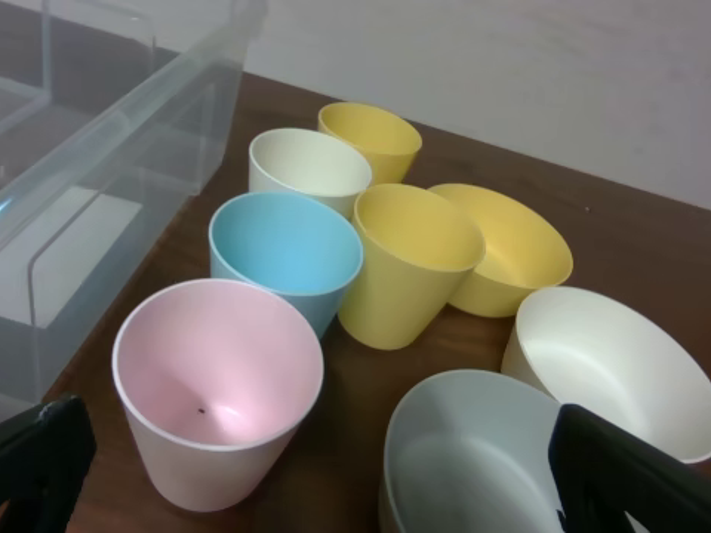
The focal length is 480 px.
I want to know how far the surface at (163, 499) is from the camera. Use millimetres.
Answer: 206 mm.
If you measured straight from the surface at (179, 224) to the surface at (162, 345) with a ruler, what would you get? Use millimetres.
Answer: 160 mm.
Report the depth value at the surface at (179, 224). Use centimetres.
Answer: 34.0 cm.
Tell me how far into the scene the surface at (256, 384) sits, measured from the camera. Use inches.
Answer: 9.0 in.
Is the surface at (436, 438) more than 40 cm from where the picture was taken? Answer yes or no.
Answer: No.
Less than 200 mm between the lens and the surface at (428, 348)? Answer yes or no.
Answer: No.
